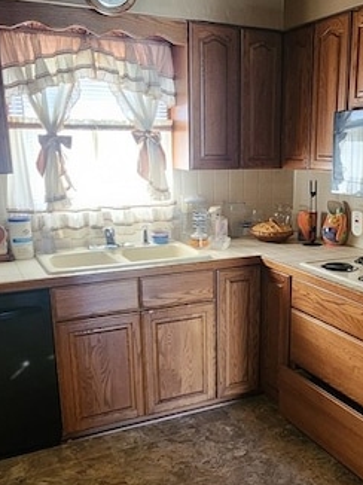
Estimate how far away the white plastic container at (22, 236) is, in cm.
293.0
